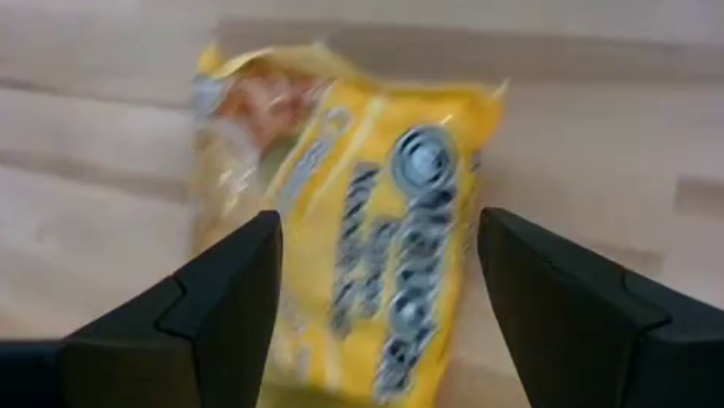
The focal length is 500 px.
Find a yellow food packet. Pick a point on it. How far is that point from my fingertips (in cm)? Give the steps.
Where the fingertips would meet: at (392, 238), depth: about 10.9 cm
Yellow food packet: at (341, 148), depth: about 16.4 cm
Ahead = object depth - fingertip depth = 16.4 - 10.9 = 5.5 cm
Right of the fingertips: about -1.1 cm
Down from the fingertips: about -2.0 cm
Total distance = sqrt(ahead^2 + right^2 + down^2) = sqrt(5.5^2 + (-1.1)^2 + (-2.0)^2) = 6.0 cm
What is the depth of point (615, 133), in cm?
17.2
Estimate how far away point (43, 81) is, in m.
0.26
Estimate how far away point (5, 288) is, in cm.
28.7
